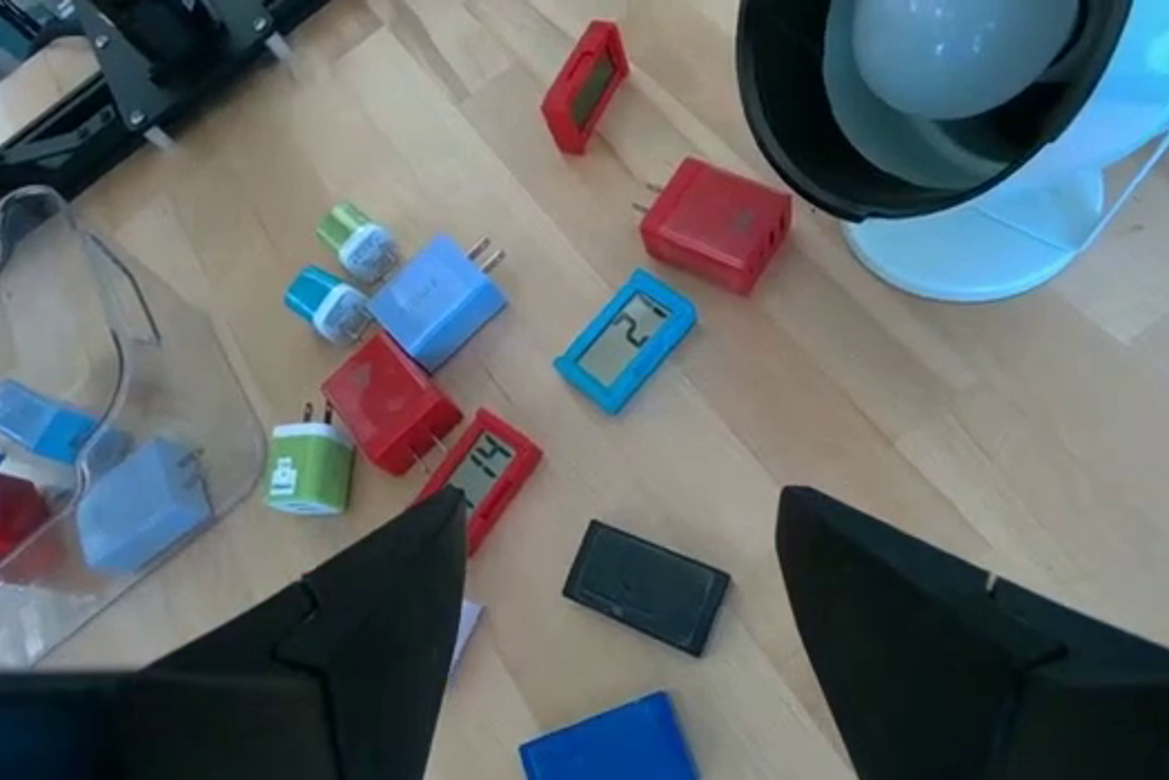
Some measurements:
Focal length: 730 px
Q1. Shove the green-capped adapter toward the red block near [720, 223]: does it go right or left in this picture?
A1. right

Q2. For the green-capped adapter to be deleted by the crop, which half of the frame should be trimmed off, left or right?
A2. left

